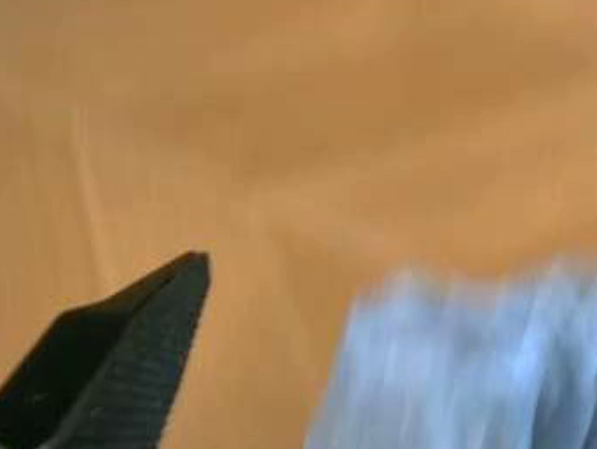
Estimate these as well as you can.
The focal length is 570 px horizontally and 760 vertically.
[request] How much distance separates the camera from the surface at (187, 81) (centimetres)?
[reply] 65.1
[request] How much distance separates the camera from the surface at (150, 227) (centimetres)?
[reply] 54.4
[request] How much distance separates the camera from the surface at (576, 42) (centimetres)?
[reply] 70.6
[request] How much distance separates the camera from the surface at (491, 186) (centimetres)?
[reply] 57.3
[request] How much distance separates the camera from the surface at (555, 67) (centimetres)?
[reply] 67.8
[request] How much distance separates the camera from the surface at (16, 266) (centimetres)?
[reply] 52.4
